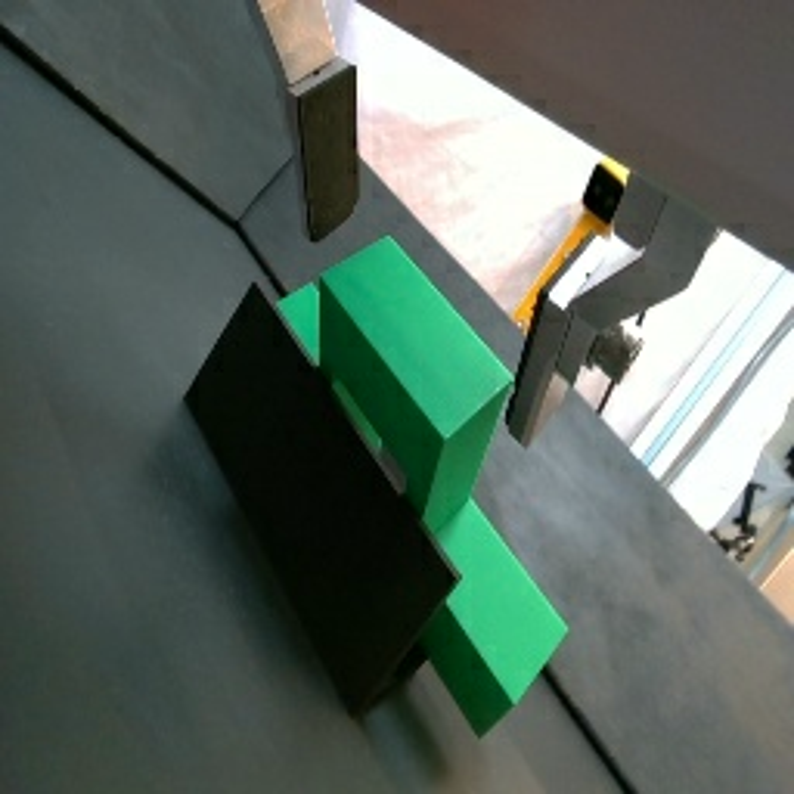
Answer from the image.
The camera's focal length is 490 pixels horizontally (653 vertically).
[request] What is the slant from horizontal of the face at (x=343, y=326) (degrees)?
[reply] approximately 41°
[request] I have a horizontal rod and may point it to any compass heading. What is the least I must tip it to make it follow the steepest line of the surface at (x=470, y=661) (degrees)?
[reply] approximately 44°
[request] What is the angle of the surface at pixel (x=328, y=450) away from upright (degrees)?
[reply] approximately 0°
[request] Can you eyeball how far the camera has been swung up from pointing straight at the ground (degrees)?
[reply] approximately 83°
